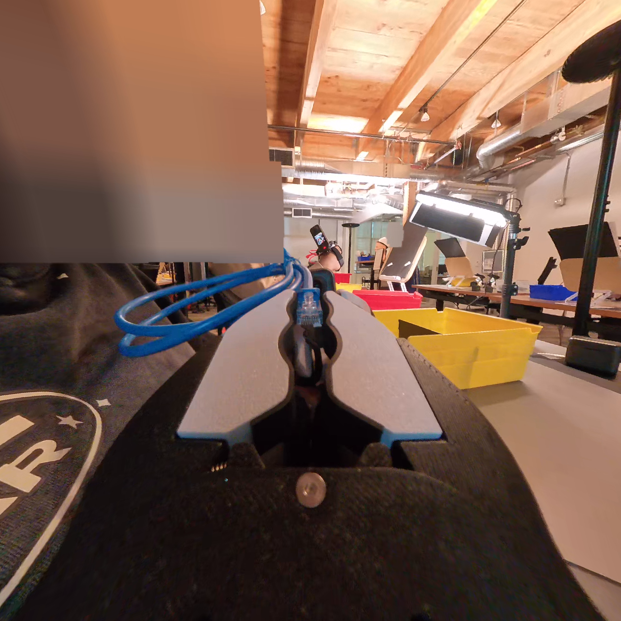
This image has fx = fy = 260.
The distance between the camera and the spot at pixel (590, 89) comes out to two hundred fifty-seven centimetres.
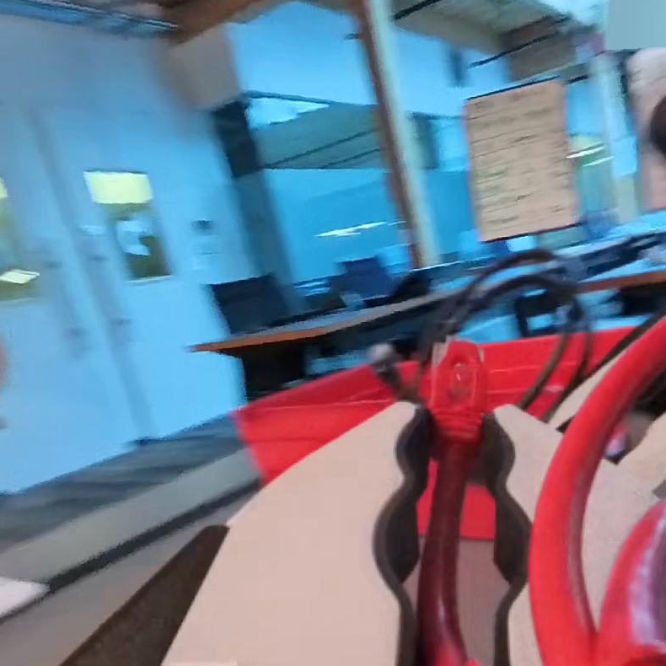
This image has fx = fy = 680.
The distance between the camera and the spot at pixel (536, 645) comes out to seven centimetres.
